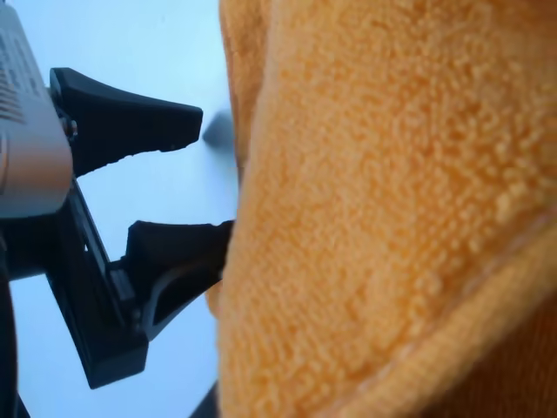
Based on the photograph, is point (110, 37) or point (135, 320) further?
point (110, 37)

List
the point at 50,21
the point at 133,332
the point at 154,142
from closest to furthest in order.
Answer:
the point at 133,332 < the point at 154,142 < the point at 50,21

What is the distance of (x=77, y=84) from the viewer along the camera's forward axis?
0.708 feet

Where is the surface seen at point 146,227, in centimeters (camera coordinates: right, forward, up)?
(-4.5, 17.9, -0.5)

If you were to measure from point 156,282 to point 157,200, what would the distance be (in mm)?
144

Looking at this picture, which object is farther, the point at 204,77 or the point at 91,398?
the point at 91,398

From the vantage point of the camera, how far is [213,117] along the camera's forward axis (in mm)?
260

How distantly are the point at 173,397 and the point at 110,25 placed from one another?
0.23 m

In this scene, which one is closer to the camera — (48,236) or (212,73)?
(48,236)

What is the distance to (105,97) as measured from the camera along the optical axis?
0.22m

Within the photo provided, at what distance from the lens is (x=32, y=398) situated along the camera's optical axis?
53.5cm

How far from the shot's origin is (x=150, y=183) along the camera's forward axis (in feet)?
1.03

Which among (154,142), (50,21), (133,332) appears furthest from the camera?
(50,21)

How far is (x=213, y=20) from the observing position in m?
0.25

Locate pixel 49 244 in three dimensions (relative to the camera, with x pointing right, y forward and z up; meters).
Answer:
(-0.077, 0.179, -0.011)

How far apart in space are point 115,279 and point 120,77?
18.2cm

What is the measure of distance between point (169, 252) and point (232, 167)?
8.6 centimetres

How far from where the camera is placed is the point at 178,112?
237 millimetres

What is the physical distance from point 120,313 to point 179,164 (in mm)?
128

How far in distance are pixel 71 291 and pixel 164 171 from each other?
0.453 feet

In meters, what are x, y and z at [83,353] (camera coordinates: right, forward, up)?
(-0.062, 0.169, -0.045)

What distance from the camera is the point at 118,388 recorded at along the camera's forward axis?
0.38 meters

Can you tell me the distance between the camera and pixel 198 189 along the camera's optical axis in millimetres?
277
